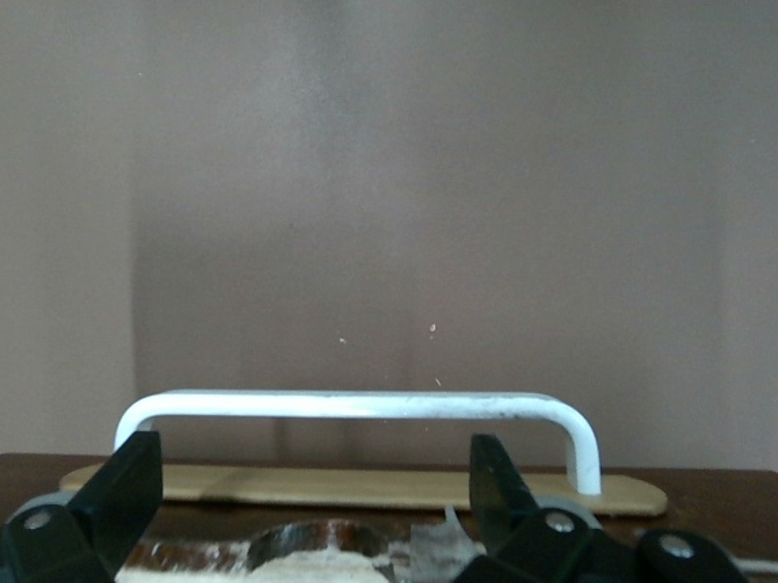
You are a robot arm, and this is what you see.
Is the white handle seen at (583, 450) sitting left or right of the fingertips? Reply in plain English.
Measured against the claw, the white handle seen at (583, 450) lies right.
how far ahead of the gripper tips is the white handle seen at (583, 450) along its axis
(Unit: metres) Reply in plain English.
The forward distance from the fingertips along the tool axis to the white handle seen at (583, 450) is 0.014 metres.
